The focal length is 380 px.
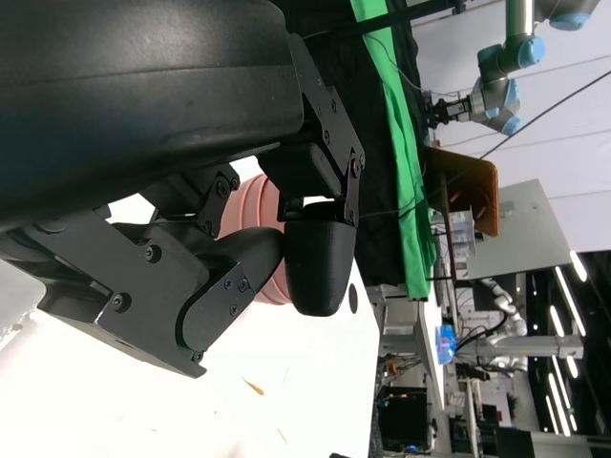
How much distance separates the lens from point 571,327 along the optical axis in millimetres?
3372

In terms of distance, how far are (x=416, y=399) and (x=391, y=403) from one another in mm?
160

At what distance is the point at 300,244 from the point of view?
0.139 metres

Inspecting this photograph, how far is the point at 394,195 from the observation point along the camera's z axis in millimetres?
1030

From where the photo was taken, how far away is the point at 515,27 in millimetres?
1073

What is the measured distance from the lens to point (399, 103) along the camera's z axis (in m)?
1.000

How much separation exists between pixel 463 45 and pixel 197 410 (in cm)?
172.9

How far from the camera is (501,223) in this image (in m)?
1.588

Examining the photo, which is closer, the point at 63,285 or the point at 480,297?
the point at 63,285

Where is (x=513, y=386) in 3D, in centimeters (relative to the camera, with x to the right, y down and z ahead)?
(202.4, 158.2, 374.8)

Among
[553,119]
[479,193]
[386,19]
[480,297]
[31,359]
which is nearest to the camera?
[31,359]

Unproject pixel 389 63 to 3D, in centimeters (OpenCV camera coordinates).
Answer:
(20.3, -42.5, 96.5)

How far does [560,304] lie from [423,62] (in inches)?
118.51

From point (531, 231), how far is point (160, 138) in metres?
1.707

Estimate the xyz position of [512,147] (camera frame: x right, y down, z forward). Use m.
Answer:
(1.103, -0.448, 2.058)

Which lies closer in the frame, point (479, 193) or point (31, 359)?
point (31, 359)

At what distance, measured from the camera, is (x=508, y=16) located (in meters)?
1.075

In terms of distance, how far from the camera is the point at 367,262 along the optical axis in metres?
1.161

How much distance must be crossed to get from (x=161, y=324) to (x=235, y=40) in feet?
0.215

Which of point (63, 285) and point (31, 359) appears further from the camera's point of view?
point (31, 359)

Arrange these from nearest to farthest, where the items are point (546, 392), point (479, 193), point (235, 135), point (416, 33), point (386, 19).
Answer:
point (235, 135)
point (386, 19)
point (479, 193)
point (416, 33)
point (546, 392)

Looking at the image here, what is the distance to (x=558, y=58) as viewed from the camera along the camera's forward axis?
176.0 cm

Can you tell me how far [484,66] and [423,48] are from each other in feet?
1.436
